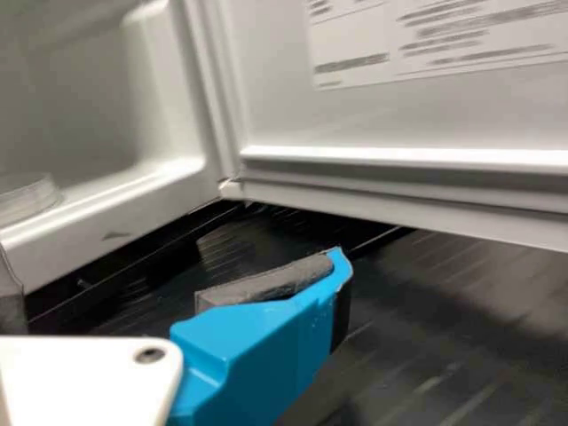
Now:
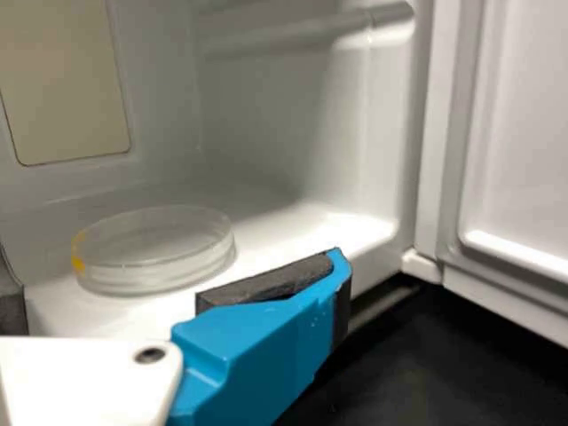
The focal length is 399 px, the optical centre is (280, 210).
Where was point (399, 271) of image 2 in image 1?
[219, 199]
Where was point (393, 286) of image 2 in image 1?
[215, 210]
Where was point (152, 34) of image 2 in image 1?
out of view
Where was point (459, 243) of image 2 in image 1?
[243, 159]
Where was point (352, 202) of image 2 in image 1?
[171, 151]
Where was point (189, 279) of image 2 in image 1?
[14, 220]
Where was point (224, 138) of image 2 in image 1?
[67, 126]
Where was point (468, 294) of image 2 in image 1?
[259, 198]
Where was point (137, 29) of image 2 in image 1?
out of view
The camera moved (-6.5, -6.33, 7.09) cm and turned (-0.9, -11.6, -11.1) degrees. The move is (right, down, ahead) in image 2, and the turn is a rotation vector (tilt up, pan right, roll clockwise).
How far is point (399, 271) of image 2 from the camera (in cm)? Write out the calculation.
Same point in image 1: (219, 199)
Lens distortion: small
Without the rotation = (219, 199) rotated by (0.9, 11.6, 11.1) degrees = (304, 189)
Parallax in x = 304 - 399 = -95 px
Pixels from centre = 304 - 280 = 24 px
Depth = (focal length * move right - pixels from centre * move ahead) / parallax = (399 * (-6.5) - 24 * 7.09) / (-95) = (-2593.5 - 170.16) / (-95) = -2763.66 / (-95) = 29.1 cm
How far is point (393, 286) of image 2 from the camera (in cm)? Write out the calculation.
Same point in image 1: (215, 210)
Lens distortion: small
Without the rotation = (215, 210) rotated by (0.9, 11.6, 11.1) degrees = (298, 199)
Parallax in x = 298 - 393 = -95 px
Pixels from centre = 298 - 280 = 18 px
Depth = (focal length * move right - pixels from centre * move ahead) / parallax = (399 * (-6.5) - 18 * 7.09) / (-95) = (-2593.5 - 127.62) / (-95) = -2721.12 / (-95) = 28.6 cm
